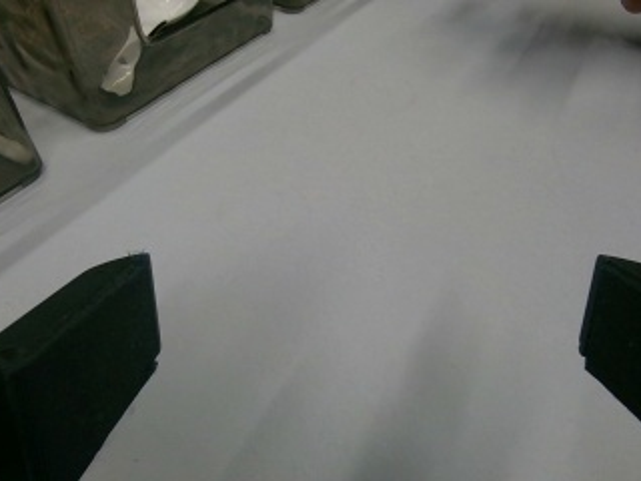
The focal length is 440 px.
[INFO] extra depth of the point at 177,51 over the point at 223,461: 10.0 cm
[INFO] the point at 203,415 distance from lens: 13.5 cm
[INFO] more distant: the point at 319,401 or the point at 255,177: The point at 255,177
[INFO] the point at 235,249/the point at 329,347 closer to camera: The point at 329,347
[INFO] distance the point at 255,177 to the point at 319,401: 10.8 cm
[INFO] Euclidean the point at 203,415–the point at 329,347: 4.6 cm
